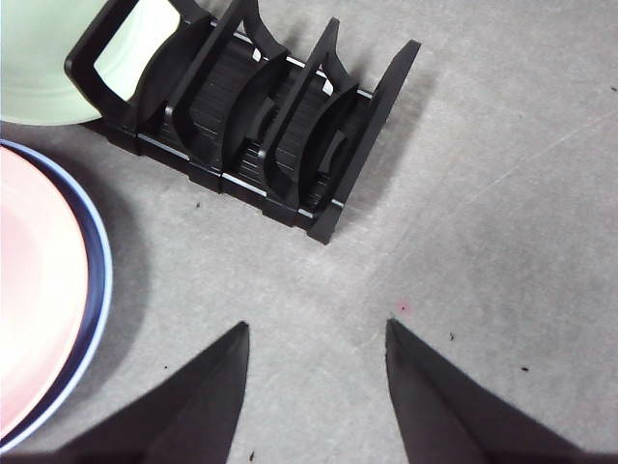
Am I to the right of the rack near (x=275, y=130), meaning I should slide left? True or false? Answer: True.
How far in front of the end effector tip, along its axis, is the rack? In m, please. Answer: 0.143 meters.
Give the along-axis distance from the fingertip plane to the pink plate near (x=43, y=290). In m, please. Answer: 0.141 meters.
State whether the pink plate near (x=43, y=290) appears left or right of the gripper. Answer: Left.
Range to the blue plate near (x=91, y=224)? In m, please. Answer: 0.271 meters.
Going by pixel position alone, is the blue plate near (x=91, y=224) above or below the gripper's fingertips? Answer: Above.
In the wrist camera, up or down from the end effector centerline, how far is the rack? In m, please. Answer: Up: 0.036 meters.
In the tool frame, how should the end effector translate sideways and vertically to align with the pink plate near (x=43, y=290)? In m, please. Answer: Left: 0.174 meters; down: 0.064 meters.
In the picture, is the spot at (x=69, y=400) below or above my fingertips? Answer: Below.
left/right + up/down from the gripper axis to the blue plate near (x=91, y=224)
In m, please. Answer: Left: 0.140 meters; down: 0.022 meters.
